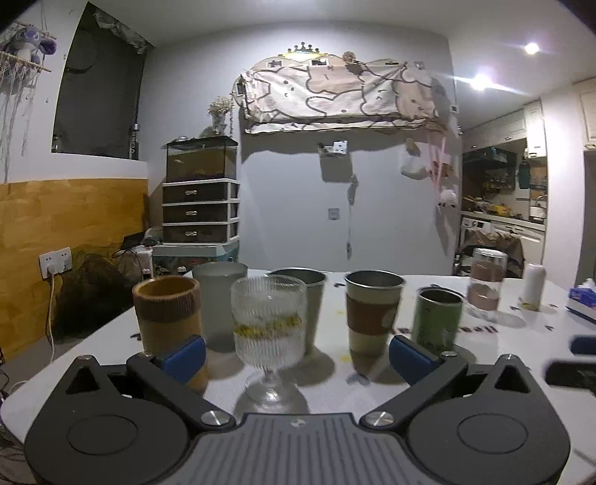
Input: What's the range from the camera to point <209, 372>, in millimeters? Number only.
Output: 317
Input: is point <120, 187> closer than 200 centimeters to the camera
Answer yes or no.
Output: Yes
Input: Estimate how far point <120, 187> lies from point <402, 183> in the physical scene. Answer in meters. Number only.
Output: 1.369
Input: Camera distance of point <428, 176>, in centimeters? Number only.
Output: 119.5
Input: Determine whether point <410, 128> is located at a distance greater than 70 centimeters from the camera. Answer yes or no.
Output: Yes
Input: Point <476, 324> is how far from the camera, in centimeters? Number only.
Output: 43.3
